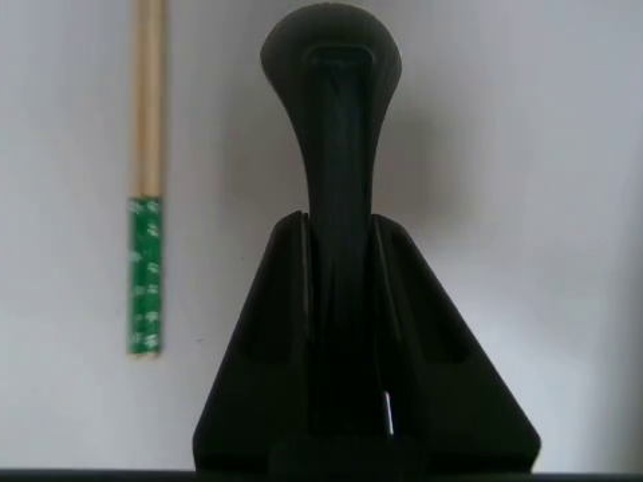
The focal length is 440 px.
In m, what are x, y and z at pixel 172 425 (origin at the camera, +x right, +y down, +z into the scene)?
(-0.074, 0.091, 0.214)

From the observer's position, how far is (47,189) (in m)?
0.205

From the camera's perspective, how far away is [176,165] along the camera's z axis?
205 millimetres

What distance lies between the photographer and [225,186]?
205mm

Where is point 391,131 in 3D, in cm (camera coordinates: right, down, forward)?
(3.1, -4.9, 19.8)

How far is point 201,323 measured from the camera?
0.210 m

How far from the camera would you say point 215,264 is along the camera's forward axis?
0.208 meters

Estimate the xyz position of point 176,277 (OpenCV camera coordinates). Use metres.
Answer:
(-0.070, 0.018, 0.209)

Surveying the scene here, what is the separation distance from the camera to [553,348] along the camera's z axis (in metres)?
0.202

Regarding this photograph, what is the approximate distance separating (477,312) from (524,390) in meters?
0.041

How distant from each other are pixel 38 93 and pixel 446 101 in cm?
18.8

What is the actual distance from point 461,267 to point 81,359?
0.189 m

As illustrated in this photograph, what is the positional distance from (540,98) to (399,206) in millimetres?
76

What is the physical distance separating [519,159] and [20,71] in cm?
23.1

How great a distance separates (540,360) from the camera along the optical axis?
203 mm

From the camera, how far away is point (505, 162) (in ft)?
0.649

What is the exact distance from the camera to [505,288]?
0.202 metres

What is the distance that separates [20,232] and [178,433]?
0.124m
